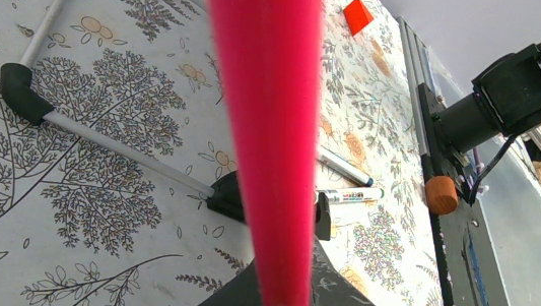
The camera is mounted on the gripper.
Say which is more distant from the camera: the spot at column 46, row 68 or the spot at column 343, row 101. the spot at column 343, row 101
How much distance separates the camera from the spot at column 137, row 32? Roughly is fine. 258 millimetres
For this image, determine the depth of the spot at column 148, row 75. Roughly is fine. 246 millimetres
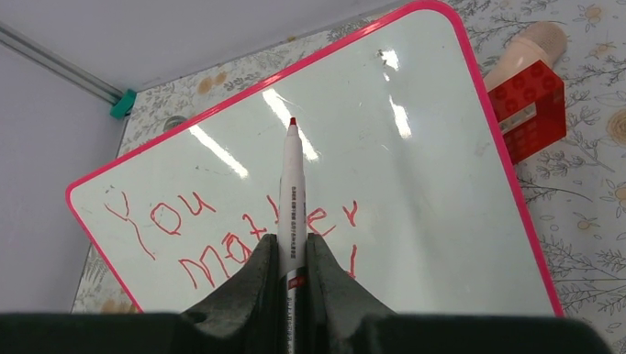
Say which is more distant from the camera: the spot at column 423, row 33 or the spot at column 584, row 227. the spot at column 584, row 227
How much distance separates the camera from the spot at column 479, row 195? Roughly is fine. 286 millimetres
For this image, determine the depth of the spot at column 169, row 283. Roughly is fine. 420 millimetres
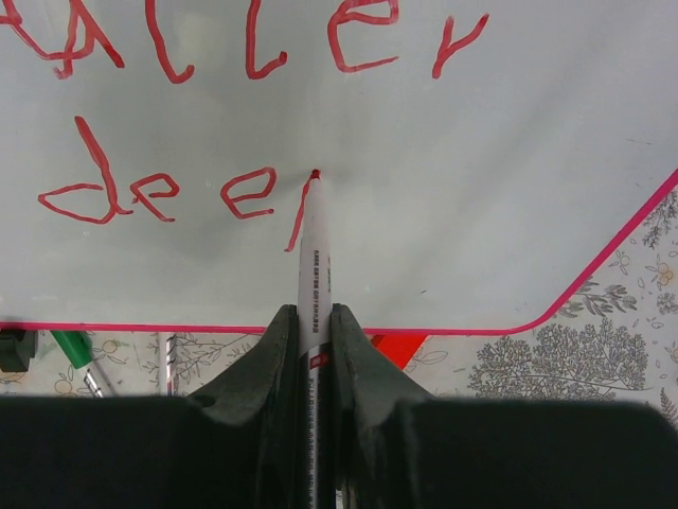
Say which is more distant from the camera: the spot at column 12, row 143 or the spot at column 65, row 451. the spot at column 12, row 143
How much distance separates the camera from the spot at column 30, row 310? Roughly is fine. 231 millimetres
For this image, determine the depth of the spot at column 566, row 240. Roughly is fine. 230 millimetres
